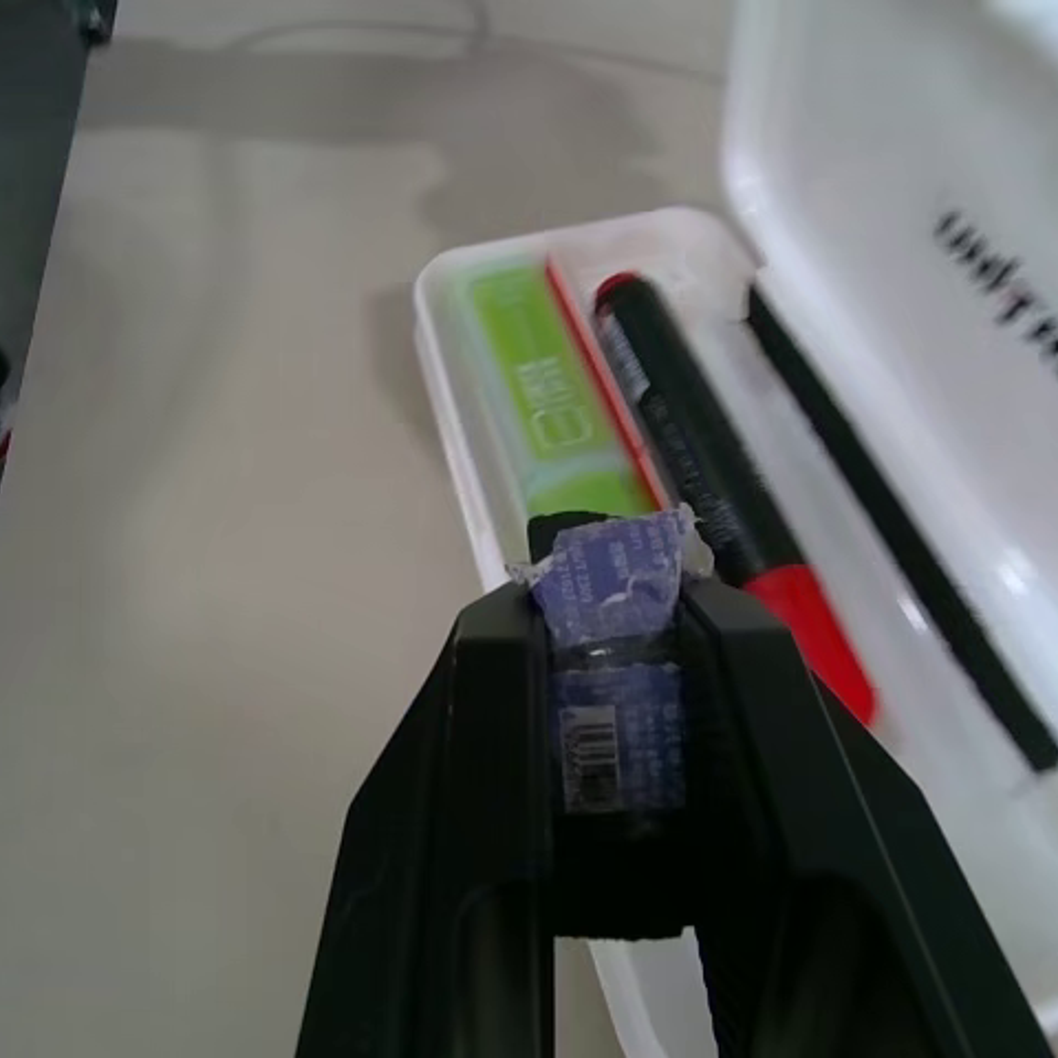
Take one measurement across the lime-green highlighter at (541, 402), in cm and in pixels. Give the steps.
Physical span ≈ 2.6 cm
Edges: (495, 424), (591, 379)
Apparent span = √((591 - 495)² + (424 - 379)²) = 106 px
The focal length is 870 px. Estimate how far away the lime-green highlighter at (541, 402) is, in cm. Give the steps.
Distance = focal length × physical span / apparent span = 870 × 2.6 / 106 = 21.3 cm
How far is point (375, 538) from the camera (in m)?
0.212
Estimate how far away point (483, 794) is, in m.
0.061
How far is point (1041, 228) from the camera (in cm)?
14.4
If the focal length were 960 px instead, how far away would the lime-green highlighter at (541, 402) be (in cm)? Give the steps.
Distance = focal length × physical span / apparent span = 960 × 2.6 / 106 = 23.5 cm
